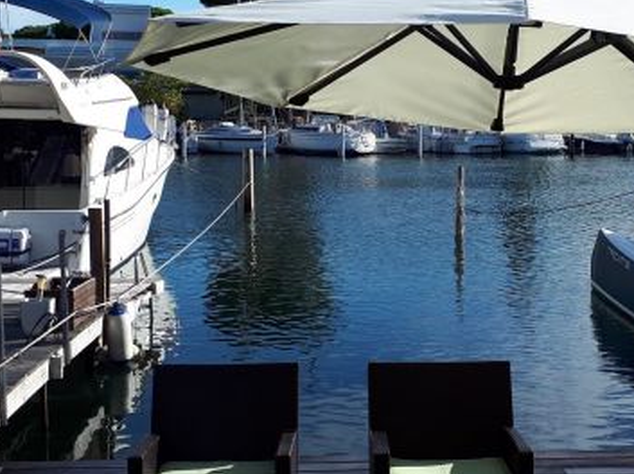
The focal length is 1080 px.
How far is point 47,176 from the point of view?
1739cm

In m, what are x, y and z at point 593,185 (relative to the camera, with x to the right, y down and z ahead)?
(9.61, -1.78, 37.07)

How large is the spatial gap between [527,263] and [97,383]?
1105cm

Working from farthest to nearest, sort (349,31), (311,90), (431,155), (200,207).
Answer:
(431,155)
(200,207)
(311,90)
(349,31)

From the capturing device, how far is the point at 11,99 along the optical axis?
1532 cm

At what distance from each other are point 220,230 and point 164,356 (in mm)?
12084

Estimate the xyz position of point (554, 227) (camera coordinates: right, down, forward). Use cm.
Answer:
(589, -25, 2657)

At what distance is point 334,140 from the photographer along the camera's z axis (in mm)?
47614

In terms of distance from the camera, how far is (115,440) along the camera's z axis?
38.2 feet

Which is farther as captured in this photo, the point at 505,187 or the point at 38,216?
the point at 505,187

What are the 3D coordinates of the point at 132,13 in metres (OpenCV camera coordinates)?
(-7.61, -9.25, 45.05)

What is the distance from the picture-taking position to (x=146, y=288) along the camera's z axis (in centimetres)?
1546

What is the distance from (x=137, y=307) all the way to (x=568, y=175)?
92.8ft

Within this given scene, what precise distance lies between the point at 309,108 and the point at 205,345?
10.7 metres

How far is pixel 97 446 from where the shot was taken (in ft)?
38.5

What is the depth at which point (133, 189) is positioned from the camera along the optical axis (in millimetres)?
18330

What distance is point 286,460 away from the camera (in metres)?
4.02

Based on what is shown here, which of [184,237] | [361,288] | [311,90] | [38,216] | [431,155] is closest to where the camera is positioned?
[311,90]

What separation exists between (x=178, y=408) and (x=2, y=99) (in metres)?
11.8

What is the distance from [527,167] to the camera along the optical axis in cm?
4356

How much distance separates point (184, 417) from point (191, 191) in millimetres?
31436

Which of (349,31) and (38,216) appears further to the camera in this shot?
(38,216)

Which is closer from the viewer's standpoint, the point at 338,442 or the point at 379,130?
the point at 338,442
